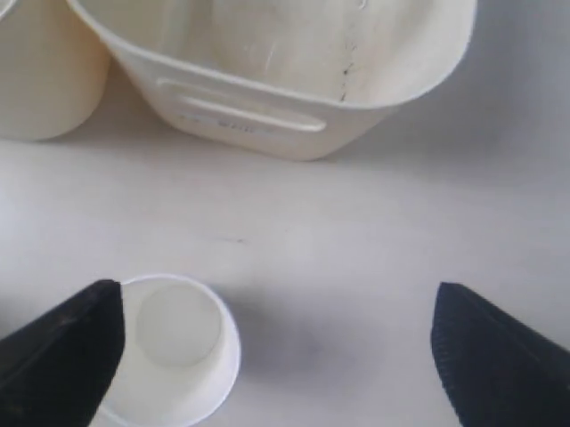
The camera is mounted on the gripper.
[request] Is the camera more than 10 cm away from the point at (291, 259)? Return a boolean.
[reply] True
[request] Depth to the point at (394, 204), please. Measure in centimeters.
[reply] 31.9 cm
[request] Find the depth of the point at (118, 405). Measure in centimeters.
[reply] 20.9 cm
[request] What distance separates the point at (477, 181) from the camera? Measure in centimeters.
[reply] 33.1 cm
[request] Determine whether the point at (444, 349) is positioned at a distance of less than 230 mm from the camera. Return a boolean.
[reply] True
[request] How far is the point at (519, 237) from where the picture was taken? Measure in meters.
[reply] 0.328 m
